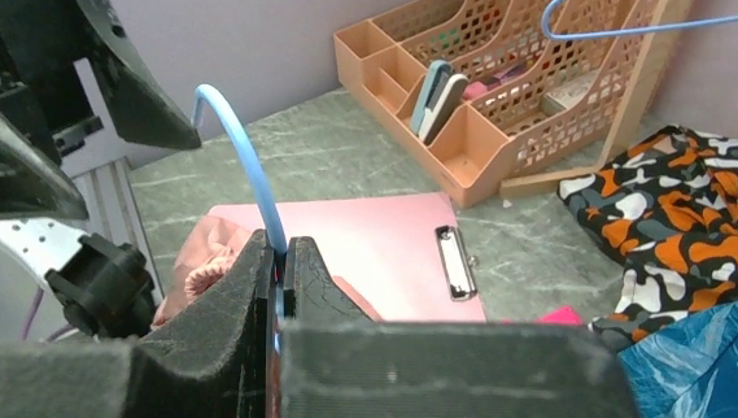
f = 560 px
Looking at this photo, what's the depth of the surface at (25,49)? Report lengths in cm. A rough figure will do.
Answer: approximately 27 centimetres
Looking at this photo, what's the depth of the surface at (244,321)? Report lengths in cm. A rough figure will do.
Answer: approximately 9 centimetres
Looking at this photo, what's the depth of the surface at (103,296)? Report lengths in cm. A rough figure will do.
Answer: approximately 52 centimetres
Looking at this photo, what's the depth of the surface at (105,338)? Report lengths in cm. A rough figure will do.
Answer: approximately 54 centimetres
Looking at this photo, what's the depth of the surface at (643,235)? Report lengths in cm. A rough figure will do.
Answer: approximately 59 centimetres
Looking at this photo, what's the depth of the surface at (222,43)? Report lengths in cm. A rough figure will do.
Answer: approximately 77 centimetres
